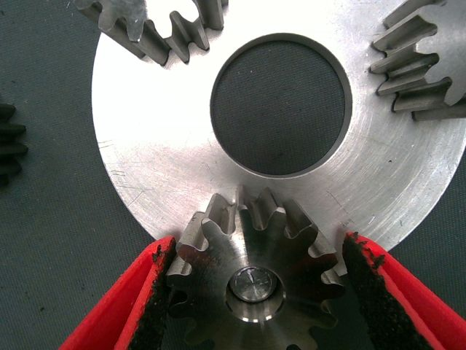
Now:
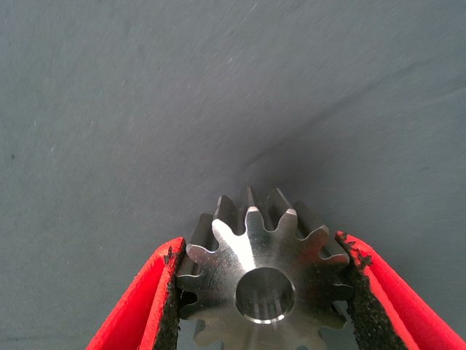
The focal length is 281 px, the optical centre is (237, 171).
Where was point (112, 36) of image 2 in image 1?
out of view
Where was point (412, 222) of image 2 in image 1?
out of view
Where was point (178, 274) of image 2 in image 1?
on the gripper
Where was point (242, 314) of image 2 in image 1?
moved
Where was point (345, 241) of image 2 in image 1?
on the gripper
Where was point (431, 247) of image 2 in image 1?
out of view
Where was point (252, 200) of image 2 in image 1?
on the gripper
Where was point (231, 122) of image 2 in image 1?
out of view
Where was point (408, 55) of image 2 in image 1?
out of view
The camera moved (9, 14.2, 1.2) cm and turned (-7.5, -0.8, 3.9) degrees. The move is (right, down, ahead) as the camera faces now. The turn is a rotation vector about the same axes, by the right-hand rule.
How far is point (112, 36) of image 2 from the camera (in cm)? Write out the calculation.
Same point in image 1: out of view, so can't triangulate
Depth ≈ 13.1 cm
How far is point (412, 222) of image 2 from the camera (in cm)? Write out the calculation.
Same point in image 1: out of view, so can't triangulate
Depth ≈ 15.0 cm
